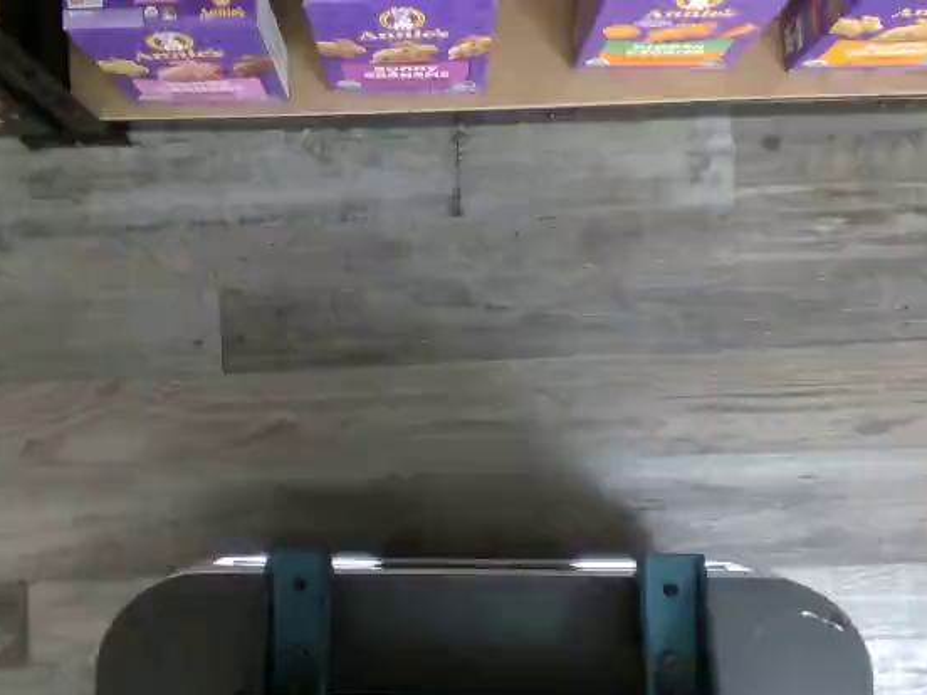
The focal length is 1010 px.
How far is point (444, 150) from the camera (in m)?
0.99
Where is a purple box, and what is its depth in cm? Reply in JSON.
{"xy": [702, 34], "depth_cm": 82.3}
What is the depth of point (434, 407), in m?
0.98
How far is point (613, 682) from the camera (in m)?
0.65
